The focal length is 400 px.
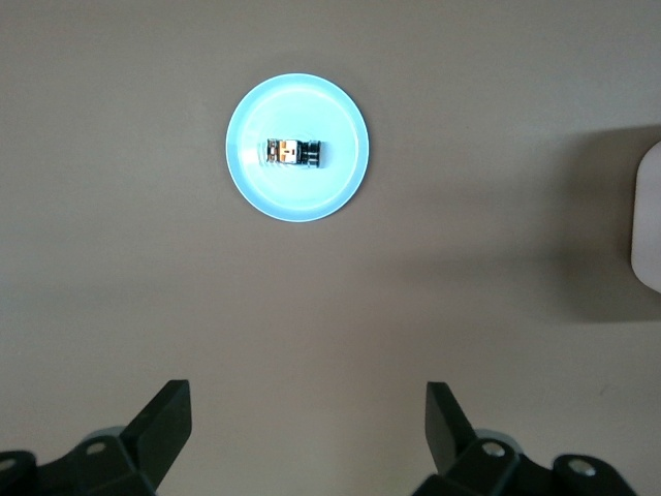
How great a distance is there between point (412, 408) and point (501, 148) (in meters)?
0.388

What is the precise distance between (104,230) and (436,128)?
0.480 metres

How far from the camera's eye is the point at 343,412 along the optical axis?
23.71 inches

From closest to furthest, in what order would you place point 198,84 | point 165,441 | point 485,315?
point 165,441 → point 198,84 → point 485,315

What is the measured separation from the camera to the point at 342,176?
52.6cm

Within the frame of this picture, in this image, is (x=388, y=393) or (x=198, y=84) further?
(x=388, y=393)

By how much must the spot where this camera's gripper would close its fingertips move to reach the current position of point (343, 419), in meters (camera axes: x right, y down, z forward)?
(0.025, 0.190, 0.440)

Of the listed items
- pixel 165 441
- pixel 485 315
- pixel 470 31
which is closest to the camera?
pixel 165 441

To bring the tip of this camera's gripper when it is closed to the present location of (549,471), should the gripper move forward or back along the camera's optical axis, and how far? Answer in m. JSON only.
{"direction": "back", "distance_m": 0.062}

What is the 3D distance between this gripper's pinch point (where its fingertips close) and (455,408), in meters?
0.062

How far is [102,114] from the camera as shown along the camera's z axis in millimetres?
536

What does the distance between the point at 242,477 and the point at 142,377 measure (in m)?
0.226

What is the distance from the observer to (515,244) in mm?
536

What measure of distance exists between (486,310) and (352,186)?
0.254 meters

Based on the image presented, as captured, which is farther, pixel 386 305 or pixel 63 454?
pixel 63 454

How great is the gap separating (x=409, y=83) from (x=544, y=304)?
1.146ft

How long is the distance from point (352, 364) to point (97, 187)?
44.1cm

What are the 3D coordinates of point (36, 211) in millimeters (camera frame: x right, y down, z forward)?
(-427, -59, 569)

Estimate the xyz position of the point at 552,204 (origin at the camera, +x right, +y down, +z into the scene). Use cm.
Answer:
(28.7, -6.4, 52.3)

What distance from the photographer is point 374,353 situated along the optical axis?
1.904 feet

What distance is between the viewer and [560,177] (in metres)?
0.515

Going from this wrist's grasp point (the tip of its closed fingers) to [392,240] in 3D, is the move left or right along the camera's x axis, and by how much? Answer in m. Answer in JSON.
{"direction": "right", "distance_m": 0.091}

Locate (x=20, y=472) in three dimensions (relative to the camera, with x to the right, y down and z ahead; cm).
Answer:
(-7.4, 5.2, 9.4)

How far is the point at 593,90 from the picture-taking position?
492 millimetres

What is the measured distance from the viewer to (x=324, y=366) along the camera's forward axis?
58.9 cm

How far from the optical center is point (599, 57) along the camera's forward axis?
1.590 feet

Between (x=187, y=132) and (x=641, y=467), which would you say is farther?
(x=641, y=467)
